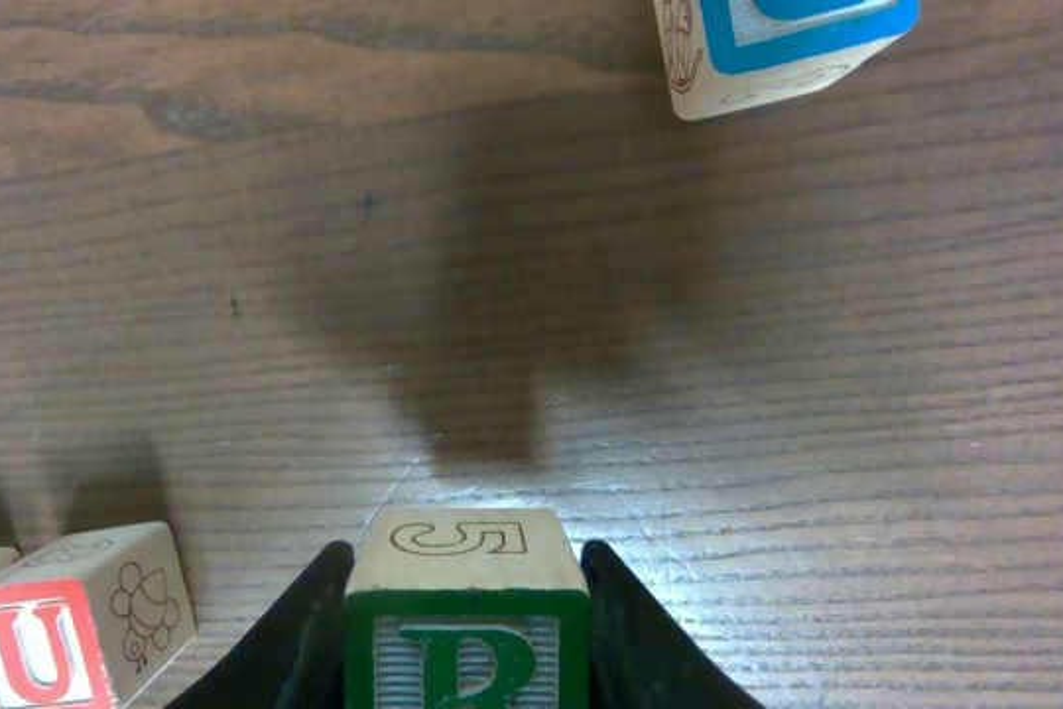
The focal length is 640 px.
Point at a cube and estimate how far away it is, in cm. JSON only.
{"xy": [465, 589], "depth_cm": 7.4}
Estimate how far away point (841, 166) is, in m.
0.122
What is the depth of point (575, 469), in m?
0.136
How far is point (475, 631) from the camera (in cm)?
7.4
